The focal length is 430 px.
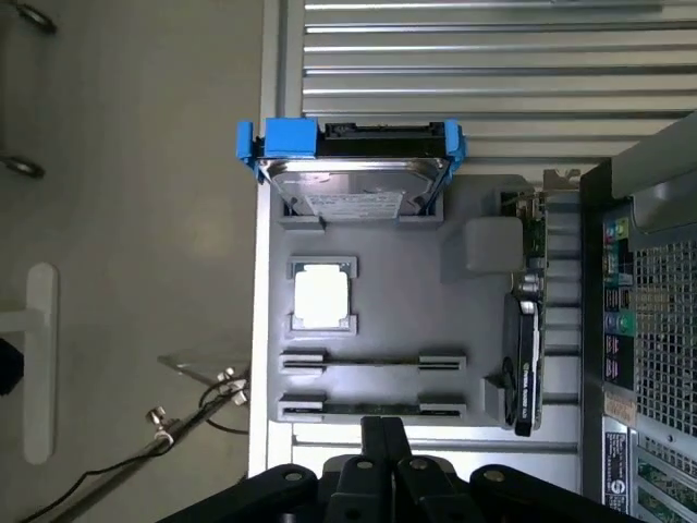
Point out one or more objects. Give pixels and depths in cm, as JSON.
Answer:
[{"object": "ram", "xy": [370, 362], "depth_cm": 35.1}, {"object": "blue bracket", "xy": [291, 137], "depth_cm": 21.2}, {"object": "flat grey parts tray", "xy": [382, 245], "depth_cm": 35.9}]

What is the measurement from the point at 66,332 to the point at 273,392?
1.22 meters

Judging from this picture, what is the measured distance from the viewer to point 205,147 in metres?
1.29

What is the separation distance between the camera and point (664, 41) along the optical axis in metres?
0.36

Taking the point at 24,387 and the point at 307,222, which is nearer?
the point at 307,222

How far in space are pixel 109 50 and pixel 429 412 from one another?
1.53m

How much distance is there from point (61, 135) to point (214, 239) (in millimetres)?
611

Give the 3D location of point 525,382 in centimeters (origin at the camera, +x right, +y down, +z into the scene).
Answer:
(11.5, 7.5, 27.5)

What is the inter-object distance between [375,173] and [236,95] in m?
1.22

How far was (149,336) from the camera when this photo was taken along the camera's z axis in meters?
1.26

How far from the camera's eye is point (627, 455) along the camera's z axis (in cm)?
32.6

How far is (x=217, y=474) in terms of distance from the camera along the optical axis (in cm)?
120.4

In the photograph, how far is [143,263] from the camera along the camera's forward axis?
128.1 cm

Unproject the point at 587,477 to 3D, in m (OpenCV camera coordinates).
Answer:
(0.186, 0.163, 0.328)

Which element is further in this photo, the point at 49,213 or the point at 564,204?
the point at 49,213

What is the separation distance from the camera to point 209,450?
1.21 metres

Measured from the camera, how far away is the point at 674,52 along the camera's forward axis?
1.187 feet

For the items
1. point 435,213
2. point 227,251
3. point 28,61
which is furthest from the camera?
point 28,61
